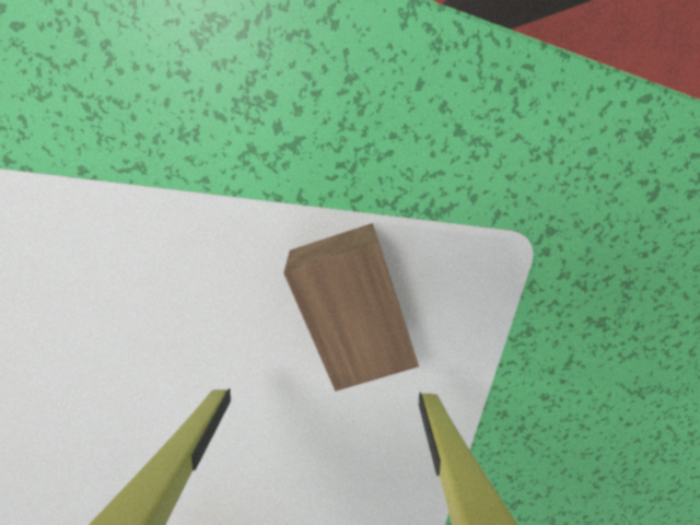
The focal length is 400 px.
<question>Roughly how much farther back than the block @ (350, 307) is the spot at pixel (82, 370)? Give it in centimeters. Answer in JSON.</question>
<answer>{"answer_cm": 3.6}</answer>
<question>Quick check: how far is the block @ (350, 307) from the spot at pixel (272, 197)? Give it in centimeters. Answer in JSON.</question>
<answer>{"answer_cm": 5.7}</answer>
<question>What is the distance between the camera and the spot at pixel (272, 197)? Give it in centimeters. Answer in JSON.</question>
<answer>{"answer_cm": 17.0}</answer>
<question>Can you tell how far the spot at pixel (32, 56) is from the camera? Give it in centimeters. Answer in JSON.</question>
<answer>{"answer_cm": 14.7}</answer>
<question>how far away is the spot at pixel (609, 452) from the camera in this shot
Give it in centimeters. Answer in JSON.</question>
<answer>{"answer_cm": 23.7}</answer>
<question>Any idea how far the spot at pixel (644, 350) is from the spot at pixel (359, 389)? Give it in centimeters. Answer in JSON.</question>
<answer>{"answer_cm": 15.0}</answer>
